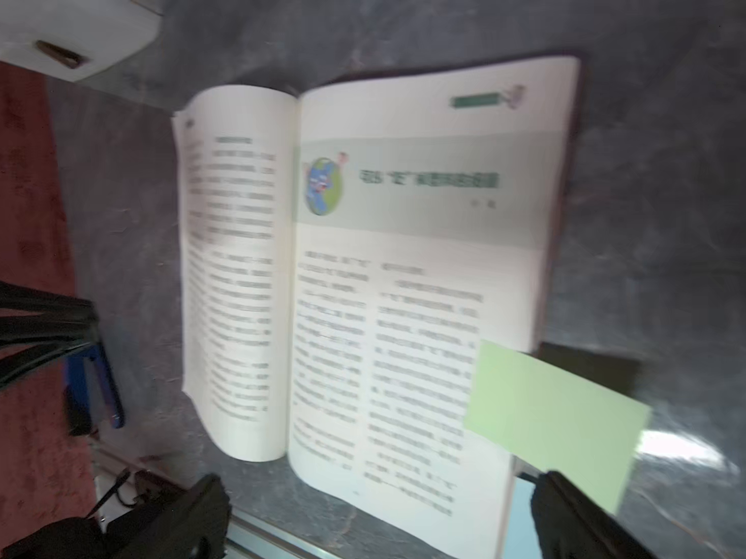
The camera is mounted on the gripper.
Query: Planning a pinch grasp: is the green sticky note narrower than the 0.03 m finger gap?
1: Yes 2: No
Result: 2
